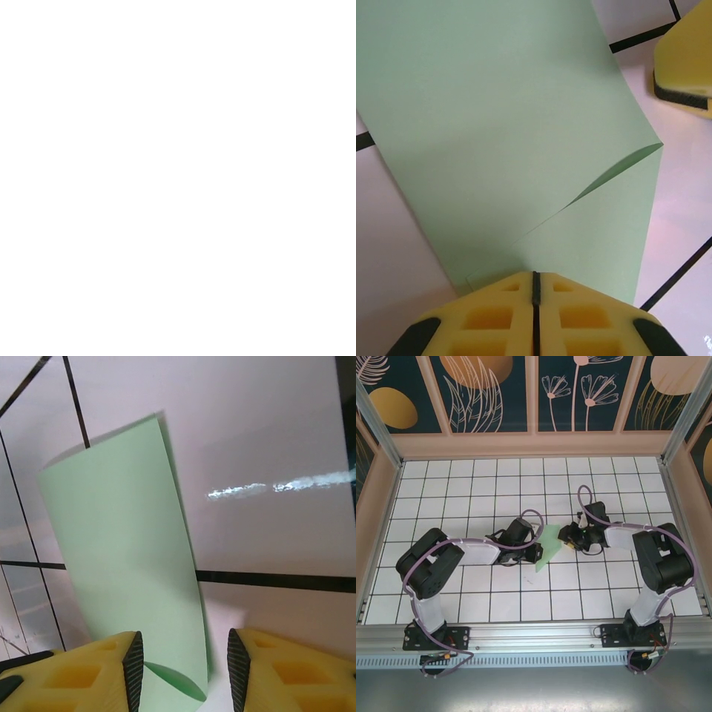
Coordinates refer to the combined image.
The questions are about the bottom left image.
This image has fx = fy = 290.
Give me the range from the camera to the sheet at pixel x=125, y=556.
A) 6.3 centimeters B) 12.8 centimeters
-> B
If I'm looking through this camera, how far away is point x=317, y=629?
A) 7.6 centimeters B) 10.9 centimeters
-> A
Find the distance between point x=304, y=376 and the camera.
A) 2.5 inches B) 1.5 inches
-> A
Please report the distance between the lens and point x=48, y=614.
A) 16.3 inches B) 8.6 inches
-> B
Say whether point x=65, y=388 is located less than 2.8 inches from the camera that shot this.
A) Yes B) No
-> B
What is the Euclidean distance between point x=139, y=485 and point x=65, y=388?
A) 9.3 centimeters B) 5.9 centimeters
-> B
